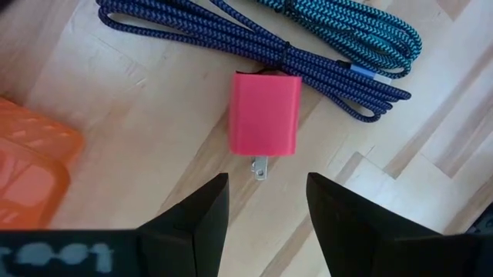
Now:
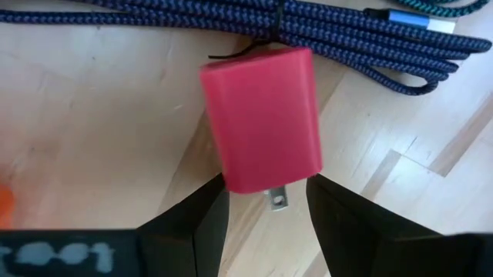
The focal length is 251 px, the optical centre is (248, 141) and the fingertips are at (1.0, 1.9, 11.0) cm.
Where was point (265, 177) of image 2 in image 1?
[255, 147]
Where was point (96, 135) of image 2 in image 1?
[154, 109]
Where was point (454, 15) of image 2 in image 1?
[390, 76]
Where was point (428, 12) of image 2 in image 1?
[376, 69]
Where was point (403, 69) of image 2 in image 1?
[359, 102]
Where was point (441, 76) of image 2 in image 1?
[383, 111]
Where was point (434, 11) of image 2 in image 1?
[378, 72]
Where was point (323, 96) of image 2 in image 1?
[306, 111]
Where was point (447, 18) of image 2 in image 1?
[386, 77]
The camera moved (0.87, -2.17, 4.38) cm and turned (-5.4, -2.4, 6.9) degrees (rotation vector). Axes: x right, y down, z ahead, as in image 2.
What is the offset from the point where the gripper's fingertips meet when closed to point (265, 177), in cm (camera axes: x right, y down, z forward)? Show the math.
Same point in image 1: (255, 147)
Lens distortion: small
Corrected for the turn = (255, 147) rotated by (5.4, 2.4, -6.9) degrees = (265, 122)
Disparity in y = 122 - 177 = -55 px
Pixels from centre = 122 - 141 = -19 px
Depth = (focal length · move down - pixels from centre · move ahead) / disparity = (251 · (-2.17) - (-19) · 4.38) / (-55) = (-544.67 - (-83.22)) / (-55) = -461.45 / (-55) = 8.4 cm
Right of the camera = (x - centre x) · depth / focal length = (265 - 248) · 8.4 / 251 = 0.6 cm
Down from the camera = (y - centre y) · depth / focal length = (177 - 141) · 8.4 / 251 = 1.2 cm
From the fingertips = (right, down, depth) - fingertips = (0.6, 1.2, 8.4) - (1.0, 1.9, 11.0) = (-0.4, -0.7, -2.6) cm
Would closing now pinch that exact spot? maybe
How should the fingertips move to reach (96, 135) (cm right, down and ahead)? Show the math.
Same point in image 1: (154, 109)
Lens distortion: small
Corrected for the turn = (154, 109) rotated by (5.4, 2.4, -6.9) degrees = (160, 96)
Disparity in x = 160 - 96 = 64 px
Pixels from centre = 160 - 248 = -88 px
Depth = (focal length · move right - pixels from centre · move ahead) / disparity = (251 · 0.87 - (-88) · 4.38) / 64 = (218.37 - (-385.44)) / 64 = 603.81 / 64 = 9.4 cm
Right of the camera = (x - centre x) · depth / focal length = (96 - 248) · 9.4 / 251 = -5.7 cm
Down from the camera = (y - centre y) · depth / focal length = (135 - 141) · 9.4 / 251 = -0.2 cm
From the fingertips = (right, down, depth) - fingertips = (-5.7, -0.2, 9.4) - (1.0, 1.9, 11.0) = (-6.7, -2.1, -1.6) cm
Would closing now pinch that exact spot? no
